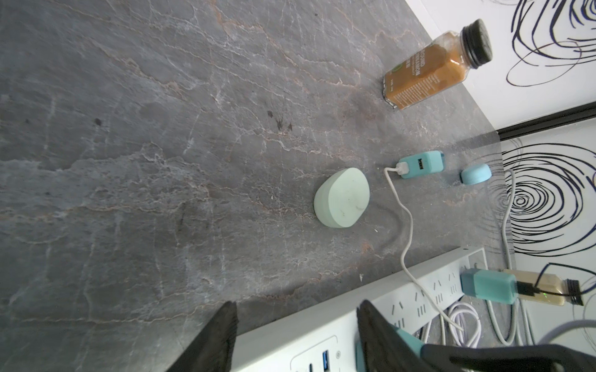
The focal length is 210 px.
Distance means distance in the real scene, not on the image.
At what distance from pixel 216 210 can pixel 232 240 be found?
0.022 m

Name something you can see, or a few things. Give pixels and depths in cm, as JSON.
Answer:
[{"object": "teal adapter", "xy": [487, 285], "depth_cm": 25.0}, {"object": "pale green oval headset case", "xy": [341, 198], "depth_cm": 17.5}]

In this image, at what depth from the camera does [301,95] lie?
0.201 m

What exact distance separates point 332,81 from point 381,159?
107 millimetres

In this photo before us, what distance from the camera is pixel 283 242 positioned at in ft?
0.548

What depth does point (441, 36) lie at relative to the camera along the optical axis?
23.6 centimetres

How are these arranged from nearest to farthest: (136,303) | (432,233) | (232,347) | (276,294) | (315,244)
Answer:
1. (232,347)
2. (136,303)
3. (276,294)
4. (315,244)
5. (432,233)

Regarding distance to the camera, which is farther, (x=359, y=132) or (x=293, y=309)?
(x=359, y=132)

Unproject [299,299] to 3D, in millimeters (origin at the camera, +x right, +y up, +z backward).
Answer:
(3, -84, -169)

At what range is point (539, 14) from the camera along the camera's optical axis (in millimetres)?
411

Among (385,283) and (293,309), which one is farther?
(385,283)

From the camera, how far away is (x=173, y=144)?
5.21 inches

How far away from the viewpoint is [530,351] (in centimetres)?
12.7

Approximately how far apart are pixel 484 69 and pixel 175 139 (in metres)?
0.715

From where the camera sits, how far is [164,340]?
0.116 meters

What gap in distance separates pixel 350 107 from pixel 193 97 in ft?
0.555

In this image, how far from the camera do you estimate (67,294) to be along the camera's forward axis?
0.099 metres

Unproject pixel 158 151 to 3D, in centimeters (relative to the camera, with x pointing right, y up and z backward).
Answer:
(-8.4, 2.1, -12.7)
